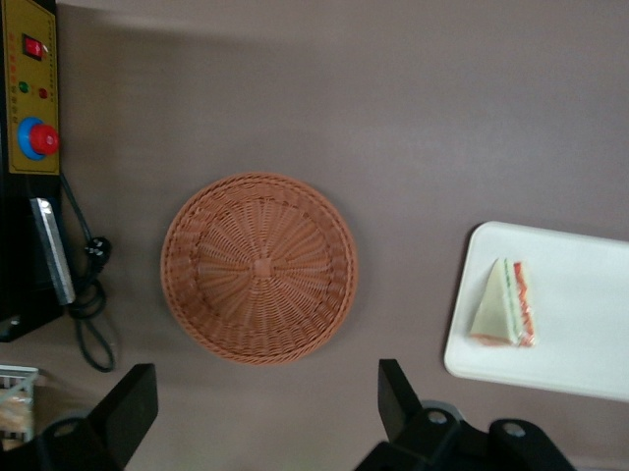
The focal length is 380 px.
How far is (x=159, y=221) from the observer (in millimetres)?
612

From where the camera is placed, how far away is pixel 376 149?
59.5cm

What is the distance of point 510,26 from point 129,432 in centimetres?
68.6

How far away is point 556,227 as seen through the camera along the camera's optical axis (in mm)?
612

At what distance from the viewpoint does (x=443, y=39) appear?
0.572m

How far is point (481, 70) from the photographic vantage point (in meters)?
0.578

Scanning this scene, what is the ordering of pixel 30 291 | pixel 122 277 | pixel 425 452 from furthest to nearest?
pixel 122 277, pixel 30 291, pixel 425 452

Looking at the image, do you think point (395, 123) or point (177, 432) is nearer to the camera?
point (395, 123)

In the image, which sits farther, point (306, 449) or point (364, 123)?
point (306, 449)

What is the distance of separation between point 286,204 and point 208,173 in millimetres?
133

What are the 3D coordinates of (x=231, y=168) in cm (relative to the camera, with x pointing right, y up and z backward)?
(-13.5, 11.4, -59.9)

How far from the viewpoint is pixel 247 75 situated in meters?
0.579

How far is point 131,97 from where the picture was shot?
58.4 cm

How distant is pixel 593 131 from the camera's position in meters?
0.590

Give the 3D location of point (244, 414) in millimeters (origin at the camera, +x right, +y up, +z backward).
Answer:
(-127, -304, -661)

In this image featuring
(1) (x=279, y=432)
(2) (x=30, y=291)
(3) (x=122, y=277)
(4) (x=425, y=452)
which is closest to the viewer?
(4) (x=425, y=452)

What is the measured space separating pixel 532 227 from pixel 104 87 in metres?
0.707

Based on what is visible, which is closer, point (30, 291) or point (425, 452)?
point (425, 452)

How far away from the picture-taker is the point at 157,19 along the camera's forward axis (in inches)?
22.37

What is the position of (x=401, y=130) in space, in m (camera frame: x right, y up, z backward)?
(0.131, 0.170, -0.591)

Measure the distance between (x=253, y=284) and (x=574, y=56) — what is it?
60.5 cm

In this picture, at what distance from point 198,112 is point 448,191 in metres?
0.411

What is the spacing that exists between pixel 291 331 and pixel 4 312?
0.389m
